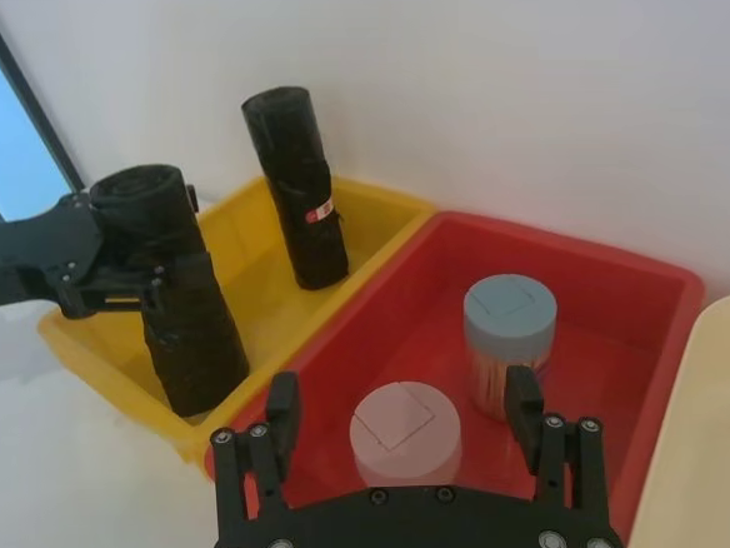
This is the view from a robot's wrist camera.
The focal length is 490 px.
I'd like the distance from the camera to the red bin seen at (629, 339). around 319 millimetres
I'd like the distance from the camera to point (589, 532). around 99 millimetres
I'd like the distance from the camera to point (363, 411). around 225 millimetres
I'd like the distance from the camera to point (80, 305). around 239 millimetres
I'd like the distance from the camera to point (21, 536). around 295 millimetres
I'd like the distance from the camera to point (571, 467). around 140 millimetres
